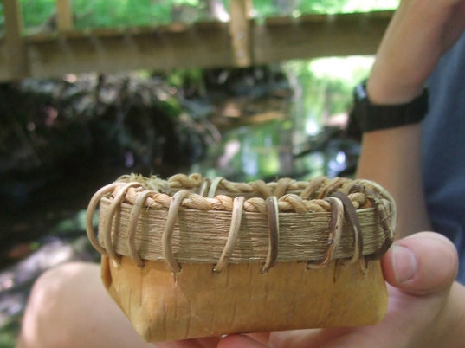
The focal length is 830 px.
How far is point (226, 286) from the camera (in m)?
0.476
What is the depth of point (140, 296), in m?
0.486
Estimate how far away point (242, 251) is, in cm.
46.7
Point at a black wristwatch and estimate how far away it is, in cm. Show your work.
Position in the image: (387, 112)
Edge pixels: (354, 111), (428, 111)
Apparent size = 428 − 354 = 74 px
Actual size ≈ 6.0 cm
Distance from the camera = focal length × actual size / apparent size = 830 × 6.0 / 74 = 67.3 cm
